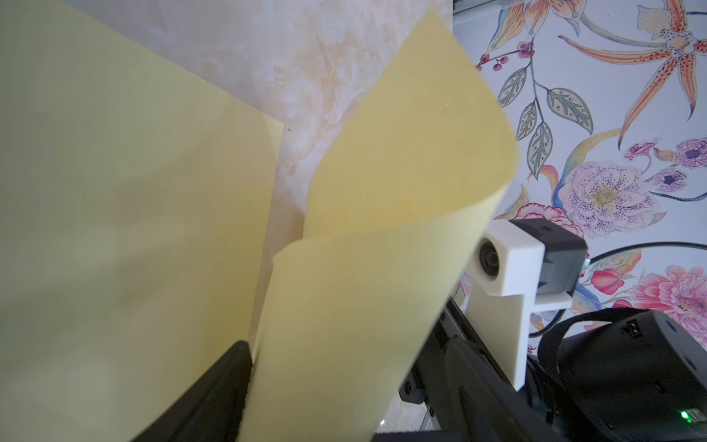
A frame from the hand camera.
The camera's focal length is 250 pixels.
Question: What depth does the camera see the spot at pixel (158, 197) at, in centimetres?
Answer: 10.3

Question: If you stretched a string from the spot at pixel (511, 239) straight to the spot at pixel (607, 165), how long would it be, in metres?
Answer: 0.448

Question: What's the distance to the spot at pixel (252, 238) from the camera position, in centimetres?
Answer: 14.0

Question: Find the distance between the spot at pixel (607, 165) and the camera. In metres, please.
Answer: 0.397

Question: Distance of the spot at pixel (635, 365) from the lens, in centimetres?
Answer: 13.4

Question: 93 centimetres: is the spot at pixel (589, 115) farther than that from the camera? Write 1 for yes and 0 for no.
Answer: 0

